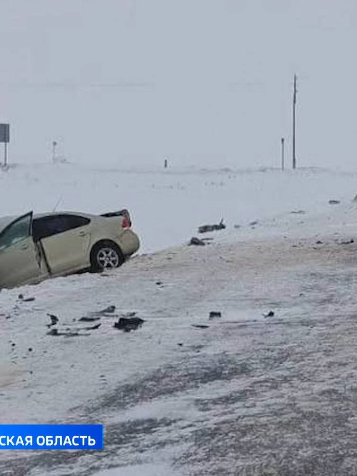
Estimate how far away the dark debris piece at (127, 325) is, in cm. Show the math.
Edges: (113, 324), (144, 322)
Real size: about 37.5 cm
Size in pixels = sqrt((144 - 113)^2 + (324 - 322)^2) = 31 px
Focal length: about 880 px
Distance = focal length * real size / size in pixels = 880 * 37.5 / 31 = 1064.5 cm
